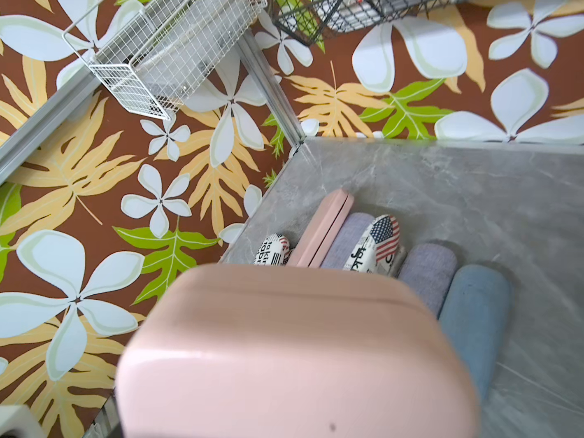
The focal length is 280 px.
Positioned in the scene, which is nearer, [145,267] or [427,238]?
[427,238]

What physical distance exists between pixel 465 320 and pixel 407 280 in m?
0.076

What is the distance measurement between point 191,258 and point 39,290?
11.22 inches

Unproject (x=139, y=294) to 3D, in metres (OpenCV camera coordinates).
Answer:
(-0.331, 0.152, 0.571)

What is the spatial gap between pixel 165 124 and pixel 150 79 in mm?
173

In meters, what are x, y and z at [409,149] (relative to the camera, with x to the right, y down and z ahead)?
(0.227, -0.127, 0.566)

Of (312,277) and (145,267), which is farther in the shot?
(145,267)

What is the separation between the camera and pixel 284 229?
607 mm

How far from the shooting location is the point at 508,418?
301 millimetres

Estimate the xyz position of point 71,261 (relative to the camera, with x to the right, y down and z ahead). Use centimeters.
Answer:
(-39.9, 7.2, 46.7)

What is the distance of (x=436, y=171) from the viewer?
0.508 m

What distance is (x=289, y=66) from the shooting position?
0.633m

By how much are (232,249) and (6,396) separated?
0.468 metres

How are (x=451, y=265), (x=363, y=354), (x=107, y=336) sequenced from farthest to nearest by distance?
(x=107, y=336), (x=451, y=265), (x=363, y=354)

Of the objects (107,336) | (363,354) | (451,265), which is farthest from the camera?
(107,336)

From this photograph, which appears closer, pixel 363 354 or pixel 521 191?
pixel 363 354

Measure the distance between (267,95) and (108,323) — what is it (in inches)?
23.87

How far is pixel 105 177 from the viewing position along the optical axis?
1.579ft

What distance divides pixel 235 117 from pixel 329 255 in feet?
1.342

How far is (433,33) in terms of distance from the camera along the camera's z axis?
430mm

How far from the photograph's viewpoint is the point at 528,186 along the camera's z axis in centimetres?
42.3

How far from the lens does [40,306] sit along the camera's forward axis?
44.6cm

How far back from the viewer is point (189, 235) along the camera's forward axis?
0.632 metres
